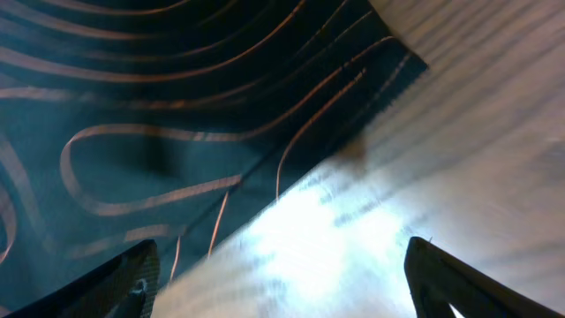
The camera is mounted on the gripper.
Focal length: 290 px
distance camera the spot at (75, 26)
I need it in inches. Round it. 4 in
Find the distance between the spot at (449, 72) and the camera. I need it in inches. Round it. 4 in
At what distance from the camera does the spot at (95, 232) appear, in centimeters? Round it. 13 cm
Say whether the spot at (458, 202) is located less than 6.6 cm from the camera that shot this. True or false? false
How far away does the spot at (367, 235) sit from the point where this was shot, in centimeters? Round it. 13 cm
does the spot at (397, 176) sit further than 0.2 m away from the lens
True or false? false
